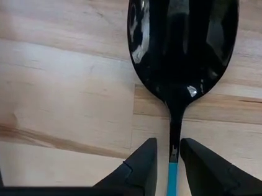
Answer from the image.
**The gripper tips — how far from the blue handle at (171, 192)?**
2.9 cm

